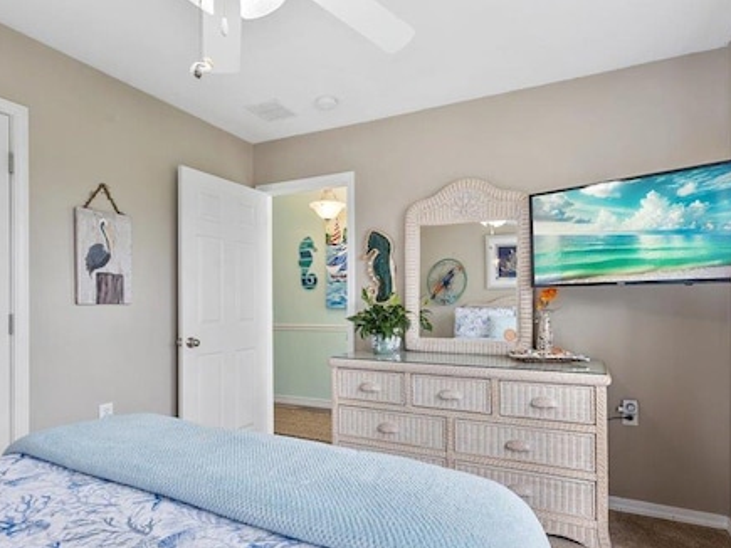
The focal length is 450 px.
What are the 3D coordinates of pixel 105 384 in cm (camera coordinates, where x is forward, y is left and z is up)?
(262, 147, -63)

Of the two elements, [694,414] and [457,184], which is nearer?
[694,414]

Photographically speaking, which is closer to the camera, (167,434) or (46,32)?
(167,434)

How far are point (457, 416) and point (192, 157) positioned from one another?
247cm

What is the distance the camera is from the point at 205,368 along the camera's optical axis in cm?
309

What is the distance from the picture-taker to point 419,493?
3.28 ft

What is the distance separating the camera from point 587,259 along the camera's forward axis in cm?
238

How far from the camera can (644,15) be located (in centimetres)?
206

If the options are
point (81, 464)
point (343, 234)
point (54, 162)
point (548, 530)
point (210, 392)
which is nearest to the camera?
point (81, 464)

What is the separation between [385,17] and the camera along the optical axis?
141 centimetres

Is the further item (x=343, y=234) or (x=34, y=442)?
(x=343, y=234)

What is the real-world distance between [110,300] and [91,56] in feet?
4.29

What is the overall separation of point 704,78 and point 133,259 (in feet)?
10.9

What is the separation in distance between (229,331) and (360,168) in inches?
59.3

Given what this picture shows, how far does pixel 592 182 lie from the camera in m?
2.56

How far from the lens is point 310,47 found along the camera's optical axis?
2.39 metres

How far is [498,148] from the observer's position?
9.31 feet

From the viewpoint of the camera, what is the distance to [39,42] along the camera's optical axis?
243 centimetres

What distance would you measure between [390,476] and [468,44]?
2.10 m

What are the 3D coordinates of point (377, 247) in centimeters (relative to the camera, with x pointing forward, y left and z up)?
(316, -9, 17)

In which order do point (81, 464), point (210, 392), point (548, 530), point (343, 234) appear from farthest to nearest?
point (343, 234) → point (210, 392) → point (548, 530) → point (81, 464)

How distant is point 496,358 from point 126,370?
2.18m

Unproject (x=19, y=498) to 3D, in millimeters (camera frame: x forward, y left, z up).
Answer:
(1143, 862, -564)
